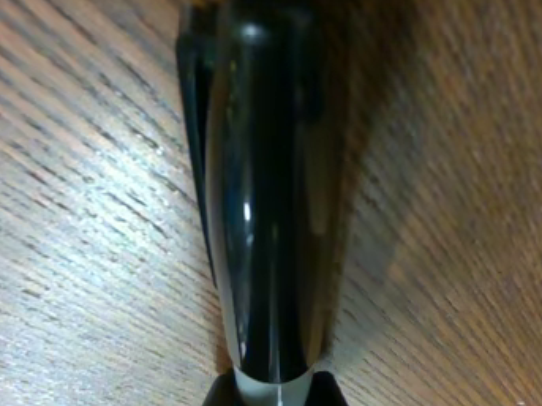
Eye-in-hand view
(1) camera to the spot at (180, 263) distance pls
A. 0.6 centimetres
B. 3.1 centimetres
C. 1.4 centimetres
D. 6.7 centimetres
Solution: D
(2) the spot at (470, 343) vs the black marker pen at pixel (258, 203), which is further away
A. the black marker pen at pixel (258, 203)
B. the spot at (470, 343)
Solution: B
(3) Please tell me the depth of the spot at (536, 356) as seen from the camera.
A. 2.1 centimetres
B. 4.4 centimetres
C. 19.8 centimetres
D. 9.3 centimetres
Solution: D
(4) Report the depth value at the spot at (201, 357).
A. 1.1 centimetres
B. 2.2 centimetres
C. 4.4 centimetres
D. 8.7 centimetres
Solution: D
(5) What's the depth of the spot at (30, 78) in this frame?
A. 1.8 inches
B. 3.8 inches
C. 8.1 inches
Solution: A
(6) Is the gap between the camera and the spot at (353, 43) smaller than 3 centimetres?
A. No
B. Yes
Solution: A
